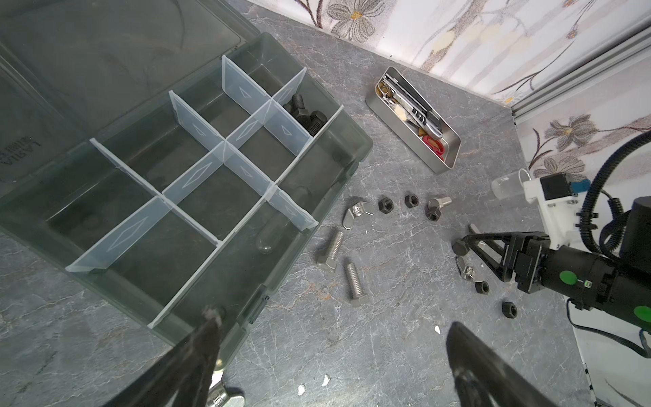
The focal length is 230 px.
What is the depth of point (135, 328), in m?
0.206
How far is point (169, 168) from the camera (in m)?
0.246
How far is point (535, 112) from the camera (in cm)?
67.2
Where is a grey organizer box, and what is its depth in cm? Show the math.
Location: (154, 175)
Edges: (103, 296), (276, 41)
Span in the image = sqrt((276 - 103)**2 + (296 - 41)**2) = 308 px
Physical span ~ 30.6 cm
Depth = focal length * physical span / span in the image = 230 * 30.6 / 308 = 22.9 cm
